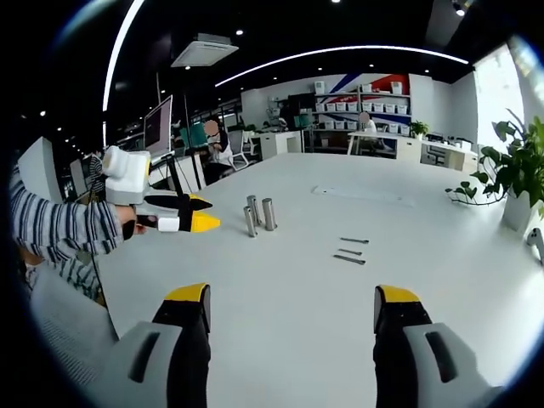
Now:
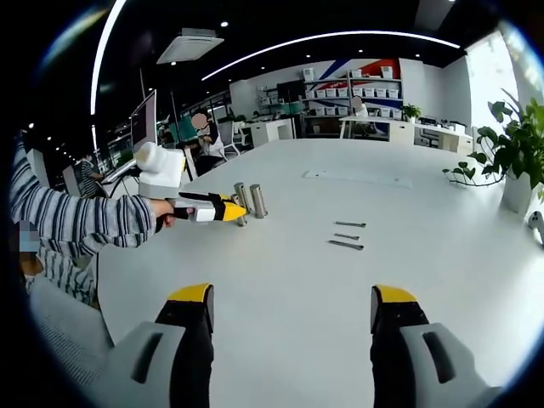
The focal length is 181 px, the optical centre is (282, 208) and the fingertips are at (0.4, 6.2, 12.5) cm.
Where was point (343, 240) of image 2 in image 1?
[347, 255]
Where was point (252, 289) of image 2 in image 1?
[259, 296]
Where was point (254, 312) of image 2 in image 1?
[259, 317]
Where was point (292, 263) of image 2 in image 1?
[299, 275]
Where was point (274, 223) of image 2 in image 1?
[284, 236]
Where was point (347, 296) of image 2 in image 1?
[348, 306]
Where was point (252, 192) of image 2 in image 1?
[263, 205]
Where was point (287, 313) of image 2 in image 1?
[291, 319]
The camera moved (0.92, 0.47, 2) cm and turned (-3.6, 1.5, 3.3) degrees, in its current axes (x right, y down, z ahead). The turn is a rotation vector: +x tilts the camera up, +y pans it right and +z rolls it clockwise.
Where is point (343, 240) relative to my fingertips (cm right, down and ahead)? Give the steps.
In image 1: (347, 255)
Lens distortion: small
With the camera's turn undone = (347, 255) rotated by (3.6, -1.5, -3.3) degrees = (343, 239)
Shift in y = 239 - 240 = -1 px, too small to triangulate
Depth: about 26.1 cm
Right of the camera: about 9.2 cm
Down from the camera: about 4.9 cm
From the fingertips = (right, down, depth) - fingertips = (9.2, 4.9, 26.1) - (0.4, 6.2, 12.5) = (8.8, -1.3, 13.6) cm
Between the fingers? no
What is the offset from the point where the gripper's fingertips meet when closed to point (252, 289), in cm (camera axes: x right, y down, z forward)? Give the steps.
In image 1: (259, 296)
Lens distortion: small
With the camera's turn undone = (259, 296) rotated by (3.6, -1.5, -3.3) degrees = (260, 284)
Shift in x = 260 - 252 = 8 px, too small to triangulate
Depth: about 20.7 cm
Right of the camera: about -3.7 cm
Down from the camera: about 10.1 cm
From the fingertips = (right, down, depth) - fingertips = (-3.7, 10.1, 20.7) - (0.4, 6.2, 12.5) = (-4.1, 3.9, 8.2) cm
Between the fingers? no
